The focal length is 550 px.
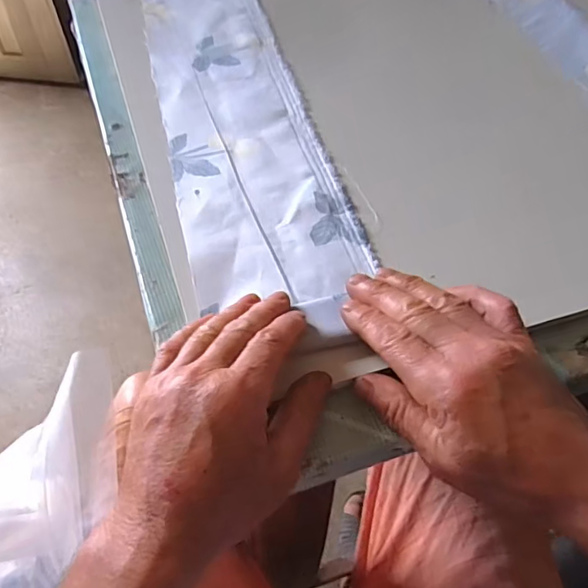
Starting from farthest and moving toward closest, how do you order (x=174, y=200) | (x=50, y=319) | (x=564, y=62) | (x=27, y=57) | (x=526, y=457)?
(x=27, y=57), (x=50, y=319), (x=564, y=62), (x=174, y=200), (x=526, y=457)

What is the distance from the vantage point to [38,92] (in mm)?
1662

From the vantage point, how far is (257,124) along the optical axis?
1.603 ft

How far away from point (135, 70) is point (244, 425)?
41.6cm

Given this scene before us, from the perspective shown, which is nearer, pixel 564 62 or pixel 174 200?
pixel 174 200

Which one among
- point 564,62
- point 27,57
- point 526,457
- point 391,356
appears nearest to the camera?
point 526,457

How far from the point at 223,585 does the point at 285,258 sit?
25.9 centimetres

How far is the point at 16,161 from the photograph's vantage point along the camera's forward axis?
4.825 feet

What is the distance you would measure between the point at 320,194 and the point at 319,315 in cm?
12.2

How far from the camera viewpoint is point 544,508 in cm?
26.4

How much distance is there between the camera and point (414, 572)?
45.3 centimetres

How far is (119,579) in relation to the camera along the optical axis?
0.235m

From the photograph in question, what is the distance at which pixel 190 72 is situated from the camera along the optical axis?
0.539m

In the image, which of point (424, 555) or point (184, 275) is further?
point (424, 555)

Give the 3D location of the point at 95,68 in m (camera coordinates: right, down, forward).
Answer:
(-0.205, -0.231, 0.569)

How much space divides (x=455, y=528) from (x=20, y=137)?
1.545 metres

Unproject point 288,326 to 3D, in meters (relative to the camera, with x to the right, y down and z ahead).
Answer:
(-0.004, 0.019, 0.311)

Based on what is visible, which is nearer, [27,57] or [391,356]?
[391,356]

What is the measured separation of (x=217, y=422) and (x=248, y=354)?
43 mm

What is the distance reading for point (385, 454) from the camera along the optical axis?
32.7 centimetres

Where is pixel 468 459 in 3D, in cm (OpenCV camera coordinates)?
(8.5, 8.1, 27.3)

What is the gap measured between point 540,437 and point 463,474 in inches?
1.62

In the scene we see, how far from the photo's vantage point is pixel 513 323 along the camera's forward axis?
0.322 metres
